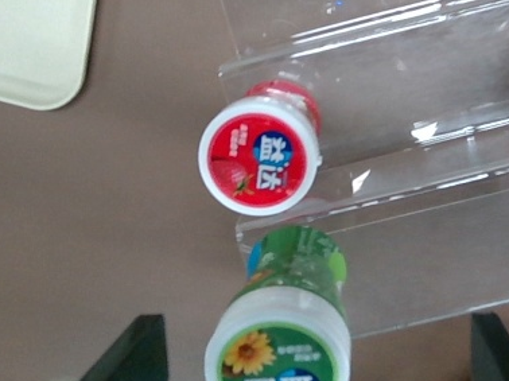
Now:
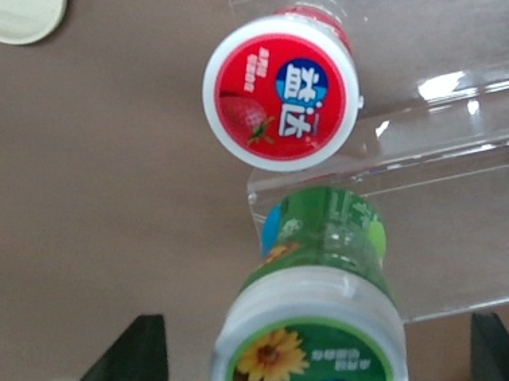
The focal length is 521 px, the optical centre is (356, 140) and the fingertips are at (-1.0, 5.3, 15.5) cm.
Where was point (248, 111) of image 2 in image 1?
[233, 170]
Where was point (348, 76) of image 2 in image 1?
[308, 142]
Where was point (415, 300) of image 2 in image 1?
[374, 316]
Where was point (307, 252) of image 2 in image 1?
[277, 276]
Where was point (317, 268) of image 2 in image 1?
[283, 288]
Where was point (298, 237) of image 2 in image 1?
[272, 266]
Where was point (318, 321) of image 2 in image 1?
[282, 325]
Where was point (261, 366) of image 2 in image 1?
[242, 360]
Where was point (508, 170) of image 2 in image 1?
[443, 209]
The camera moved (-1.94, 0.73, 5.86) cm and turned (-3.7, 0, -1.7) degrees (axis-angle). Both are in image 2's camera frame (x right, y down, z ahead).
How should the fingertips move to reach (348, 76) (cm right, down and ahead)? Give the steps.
Match in image 1: (308, 142)
Lens distortion: small
Corrected for the turn = (308, 142) rotated by (3.7, 0, 1.7) degrees = (308, 107)
Shift in x = 308 - 348 = -40 px
Pixels from centre = 308 - 356 = -48 px
Depth = (focal length · move right - pixels from centre · move ahead) / shift = (521 · (-1.94) - (-48) · 5.86) / (-40) = (-1010.74 - (-281.28)) / (-40) = -729.46 / (-40) = 18.2 cm
Right of the camera = (x - centre x) · depth / focal length = (348 - 356) · 18.2 / 521 = -0.3 cm
Down from the camera = (y - centre y) · depth / focal length = (76 - 140) · 18.2 / 521 = -2.2 cm
From the fingertips = (right, down, depth) - fingertips = (-0.3, -2.2, 18.2) - (-1.0, 5.3, 15.5) = (0.7, -7.5, 2.7) cm
Would closing now pinch that exact spot? no
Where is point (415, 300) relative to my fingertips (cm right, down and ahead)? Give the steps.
Match in image 1: (374, 316)
Lens distortion: small
Corrected for the turn = (374, 316) rotated by (3.7, 0, 1.7) degrees = (369, 280)
Shift in x = 369 - 415 = -46 px
Pixels from centre = 369 - 356 = 13 px
Depth = (focal length · move right - pixels from centre · move ahead) / shift = (521 · (-1.94) - 13 · 5.86) / (-46) = (-1010.74 - 76.18) / (-46) = -1086.92 / (-46) = 23.6 cm
Right of the camera = (x - centre x) · depth / focal length = (415 - 356) · 23.6 / 521 = 2.7 cm
Down from the camera = (y - centre y) · depth / focal length = (300 - 140) · 23.6 / 521 = 7.2 cm
From the fingertips = (right, down, depth) - fingertips = (2.7, 7.2, 23.6) - (-1.0, 5.3, 15.5) = (3.7, 1.9, 8.1) cm
Would closing now pinch that exact spot? no
